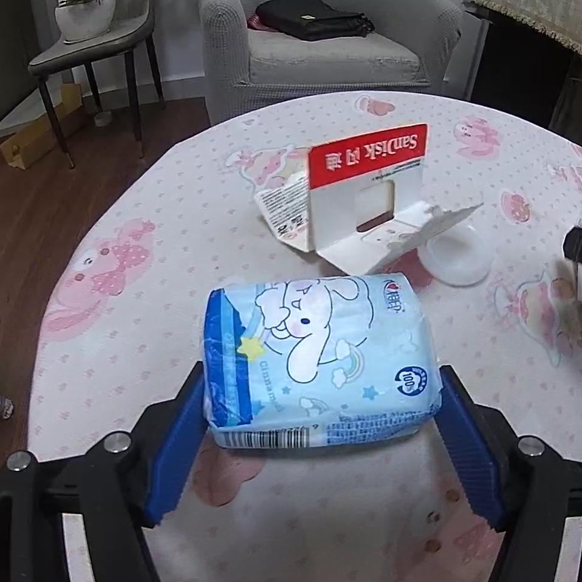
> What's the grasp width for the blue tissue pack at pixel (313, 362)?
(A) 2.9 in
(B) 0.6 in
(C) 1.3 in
A
